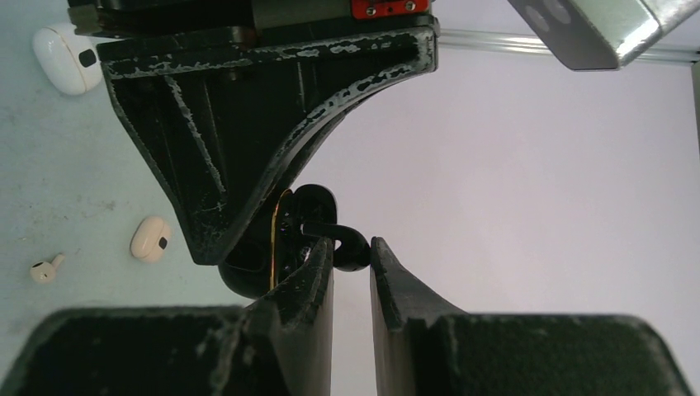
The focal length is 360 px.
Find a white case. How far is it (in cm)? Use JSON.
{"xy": [66, 49], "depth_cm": 28.2}
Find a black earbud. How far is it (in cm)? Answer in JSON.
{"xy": [350, 253], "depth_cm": 14.1}
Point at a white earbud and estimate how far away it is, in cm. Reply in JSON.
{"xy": [44, 269], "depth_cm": 30.2}
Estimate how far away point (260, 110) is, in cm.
11.1
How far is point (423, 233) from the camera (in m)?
0.772
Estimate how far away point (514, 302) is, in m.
0.721
